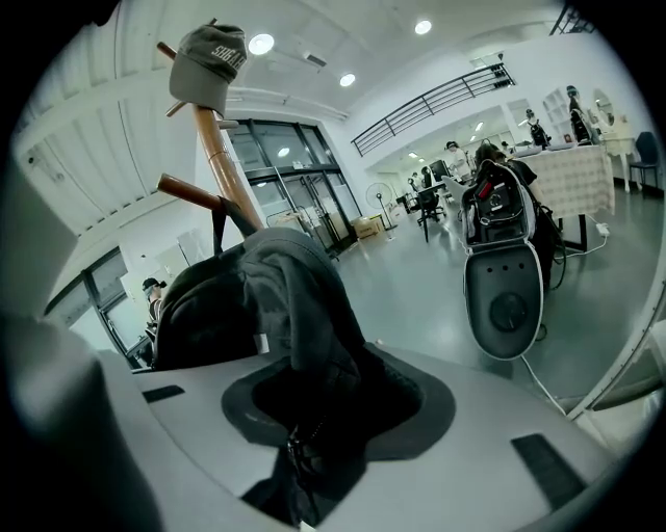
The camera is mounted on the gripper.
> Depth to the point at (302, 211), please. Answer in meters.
3.59 m.
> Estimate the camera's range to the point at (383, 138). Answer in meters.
4.34 m.
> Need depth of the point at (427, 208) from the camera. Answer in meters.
2.83 m.
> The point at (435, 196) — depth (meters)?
2.69 m.
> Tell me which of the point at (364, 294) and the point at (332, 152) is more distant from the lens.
The point at (332, 152).
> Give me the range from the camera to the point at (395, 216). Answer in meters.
4.74 m.
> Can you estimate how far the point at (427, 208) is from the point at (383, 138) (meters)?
3.50 m.
